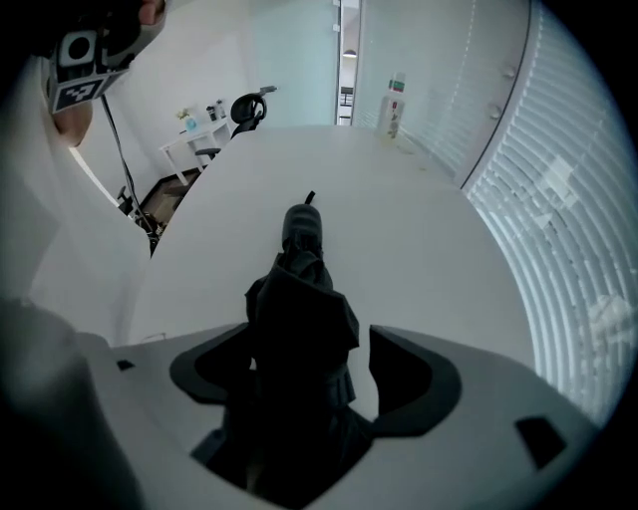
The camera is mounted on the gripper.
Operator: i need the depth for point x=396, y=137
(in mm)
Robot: Somewhere near 405 mm.
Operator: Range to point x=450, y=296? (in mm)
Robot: The depth is 142 mm.
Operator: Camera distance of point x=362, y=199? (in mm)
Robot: 223 mm.
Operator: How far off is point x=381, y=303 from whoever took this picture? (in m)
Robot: Point x=381, y=303 sits about 0.143 m away.
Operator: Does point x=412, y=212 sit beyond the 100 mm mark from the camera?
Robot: Yes
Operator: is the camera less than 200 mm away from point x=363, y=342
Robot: Yes
